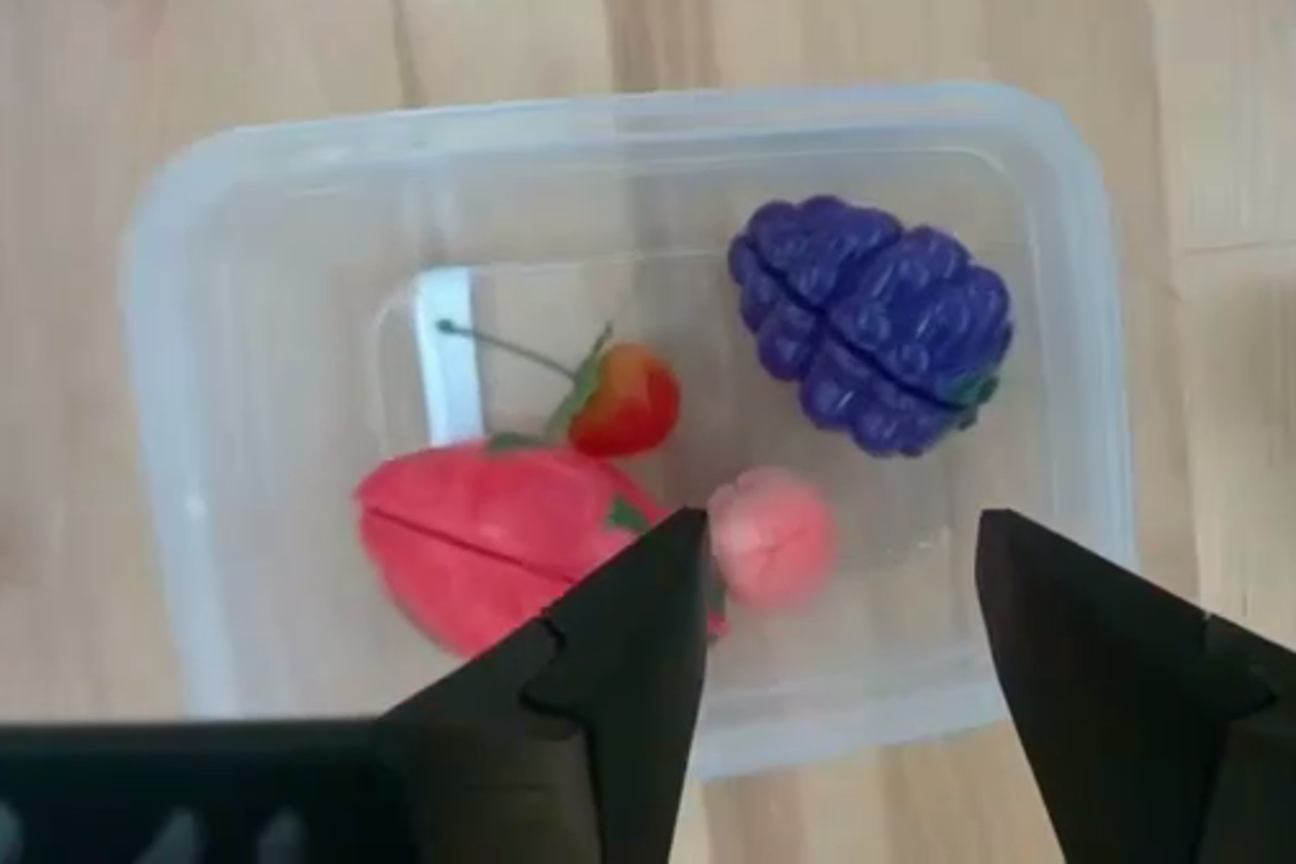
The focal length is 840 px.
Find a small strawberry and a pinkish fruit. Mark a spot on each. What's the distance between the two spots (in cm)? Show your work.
Small strawberry: pixel (621, 402), depth ~ 17.5 cm
Pinkish fruit: pixel (775, 536), depth ~ 17.3 cm
Offset across the image ~ 4.3 cm
Depth offset = 17.5 - 17.3 = 0.2 cm
Distance = sqrt(offset across the image**2 + depth offset**2) = sqrt(4.3**2 + 0.2**2) = 4.3 cm
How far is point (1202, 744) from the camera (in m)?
0.060
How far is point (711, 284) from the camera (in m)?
0.200
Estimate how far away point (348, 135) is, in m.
0.137
